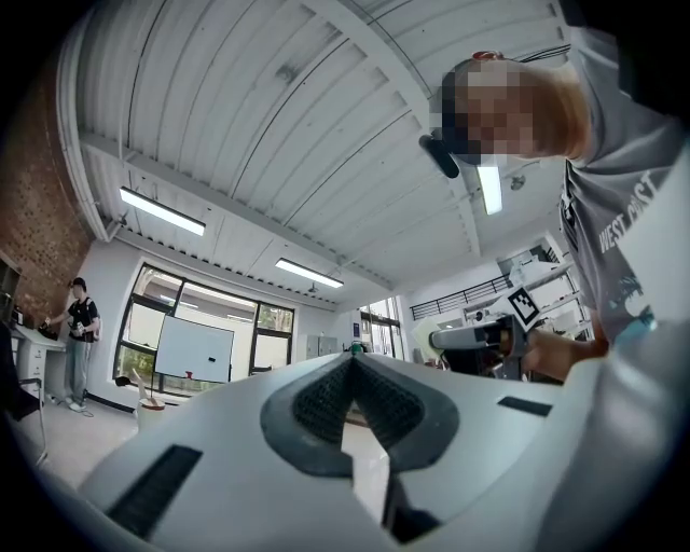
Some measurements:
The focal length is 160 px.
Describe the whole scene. This is a wide fisheye view of a bright indoor workspace with a ribbed white ceiling, a brick wall and large windows. A person in a grey printed T-shirt leans in close on the right, with their face pixelated, while another person in dark clothing stands by a desk on the far left. The gripper's dark, textured fingers are in the foreground.
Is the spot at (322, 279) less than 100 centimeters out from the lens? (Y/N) N
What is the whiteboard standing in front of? A large window with dark frames.
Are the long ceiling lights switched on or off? The long ceiling lights are switched on.
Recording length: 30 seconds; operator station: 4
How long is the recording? 30 seconds
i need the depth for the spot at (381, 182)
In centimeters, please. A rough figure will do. The spot at (381, 182) sits about 160 centimeters away.
